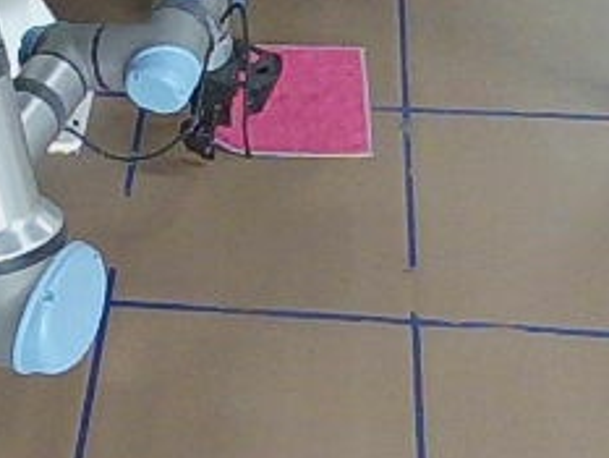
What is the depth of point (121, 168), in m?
1.398
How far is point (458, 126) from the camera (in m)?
1.455
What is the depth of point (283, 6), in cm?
161.5
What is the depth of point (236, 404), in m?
1.169
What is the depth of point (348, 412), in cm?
116.2
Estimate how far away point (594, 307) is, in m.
1.260
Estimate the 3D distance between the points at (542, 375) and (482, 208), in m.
0.283
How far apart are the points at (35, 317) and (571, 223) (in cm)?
85.0
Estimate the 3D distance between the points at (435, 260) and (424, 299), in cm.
7.3
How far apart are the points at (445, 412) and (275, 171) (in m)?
0.447
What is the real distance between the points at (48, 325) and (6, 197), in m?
0.108
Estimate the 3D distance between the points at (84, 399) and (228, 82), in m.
0.433
